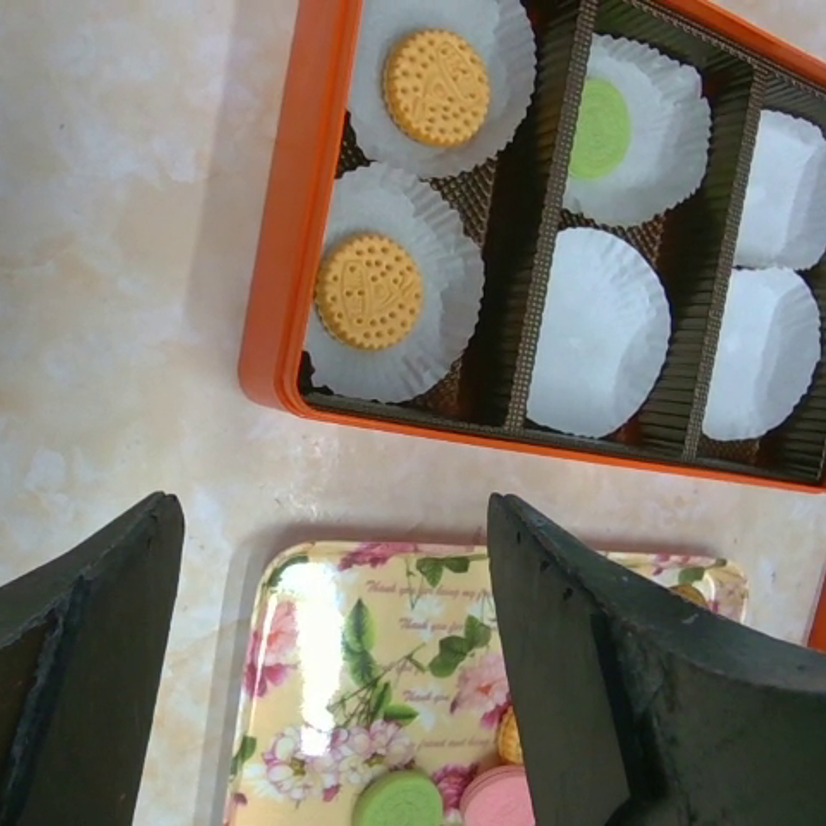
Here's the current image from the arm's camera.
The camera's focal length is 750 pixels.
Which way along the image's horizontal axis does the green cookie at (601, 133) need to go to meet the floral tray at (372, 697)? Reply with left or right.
left
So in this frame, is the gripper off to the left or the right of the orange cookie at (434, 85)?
left
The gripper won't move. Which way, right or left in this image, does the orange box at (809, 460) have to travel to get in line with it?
left
